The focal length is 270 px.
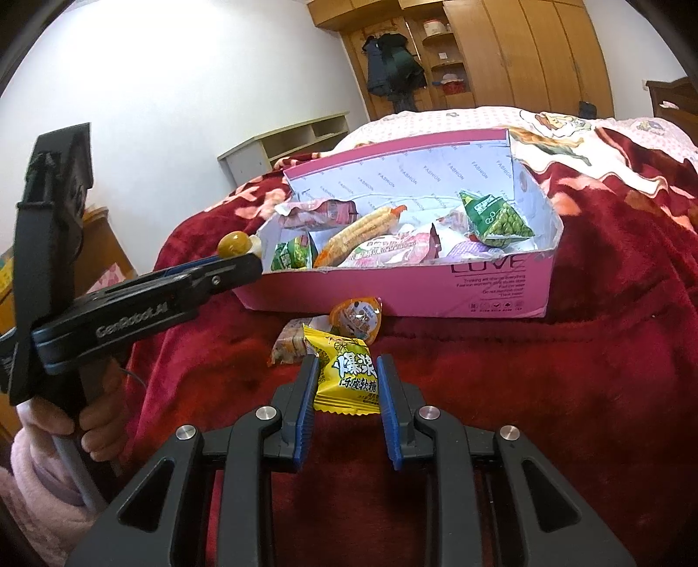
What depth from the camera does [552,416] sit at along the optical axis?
3.62 inches

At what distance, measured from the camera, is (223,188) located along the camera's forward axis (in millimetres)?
1523

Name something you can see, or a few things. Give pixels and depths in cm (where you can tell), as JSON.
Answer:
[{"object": "yellow candy packet", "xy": [349, 380], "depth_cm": 10.2}, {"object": "red blanket", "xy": [589, 393]}]

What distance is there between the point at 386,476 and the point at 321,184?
31.3 cm

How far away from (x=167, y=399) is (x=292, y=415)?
0.193 metres

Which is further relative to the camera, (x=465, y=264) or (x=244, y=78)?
(x=244, y=78)

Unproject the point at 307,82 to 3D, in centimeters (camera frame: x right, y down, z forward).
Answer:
(-41.5, -206.3, 201.1)

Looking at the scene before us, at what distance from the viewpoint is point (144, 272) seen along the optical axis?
44.86 inches

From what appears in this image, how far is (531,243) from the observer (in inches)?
7.40

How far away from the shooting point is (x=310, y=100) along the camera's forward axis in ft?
6.862

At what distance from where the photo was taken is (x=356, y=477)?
0.106 metres

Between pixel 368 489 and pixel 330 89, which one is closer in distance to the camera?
pixel 368 489

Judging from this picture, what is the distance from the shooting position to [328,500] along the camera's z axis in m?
0.097

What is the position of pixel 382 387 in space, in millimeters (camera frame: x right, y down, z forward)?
(12, 34, 91)

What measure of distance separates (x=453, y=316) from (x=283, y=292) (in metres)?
0.135

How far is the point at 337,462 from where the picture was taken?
11.5 centimetres

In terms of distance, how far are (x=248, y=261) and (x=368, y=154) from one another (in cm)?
19.2

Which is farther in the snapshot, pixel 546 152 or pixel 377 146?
pixel 546 152
